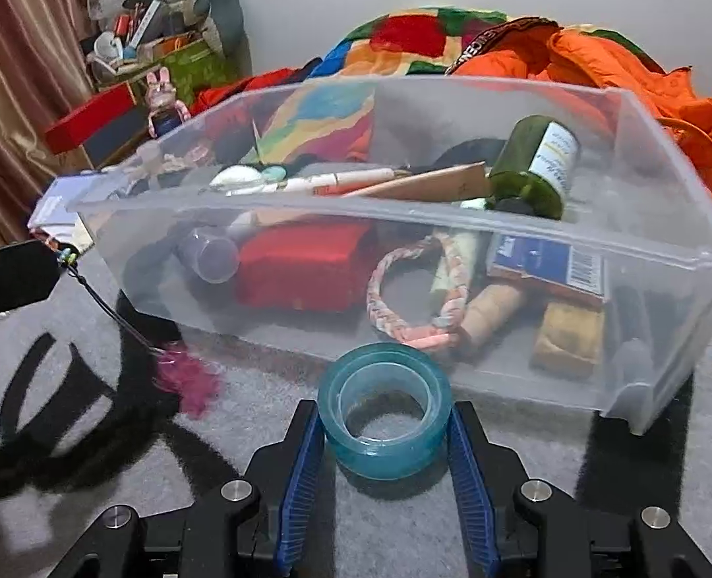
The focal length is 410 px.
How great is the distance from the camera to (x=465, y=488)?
8.7 centimetres

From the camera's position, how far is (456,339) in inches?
4.73

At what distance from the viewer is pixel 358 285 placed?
12.0cm

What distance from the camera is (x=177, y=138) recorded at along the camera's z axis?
0.716ft

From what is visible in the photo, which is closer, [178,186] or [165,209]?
[165,209]

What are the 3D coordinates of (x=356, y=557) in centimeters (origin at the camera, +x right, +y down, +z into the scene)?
(-0.1, 7.6, 9.8)

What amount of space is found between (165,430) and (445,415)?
10.8 cm

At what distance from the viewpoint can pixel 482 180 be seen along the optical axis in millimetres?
171

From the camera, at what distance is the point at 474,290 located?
4.09 inches

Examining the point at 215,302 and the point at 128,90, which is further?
the point at 128,90

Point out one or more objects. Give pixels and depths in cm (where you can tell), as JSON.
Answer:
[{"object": "pink tassel", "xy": [185, 381], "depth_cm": 16.1}, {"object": "teal tape roll", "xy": [386, 427], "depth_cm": 12.5}, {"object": "clear plastic bin", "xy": [673, 246]}]

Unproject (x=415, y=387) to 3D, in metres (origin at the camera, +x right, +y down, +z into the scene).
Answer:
(0.018, 0.030, 0.121)

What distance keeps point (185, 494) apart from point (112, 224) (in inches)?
4.44

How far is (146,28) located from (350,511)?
6.644 ft

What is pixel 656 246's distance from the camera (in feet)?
0.24

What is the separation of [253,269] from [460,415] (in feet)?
0.27

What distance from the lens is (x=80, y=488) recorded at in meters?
0.12

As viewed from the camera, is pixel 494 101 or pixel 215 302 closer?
pixel 215 302
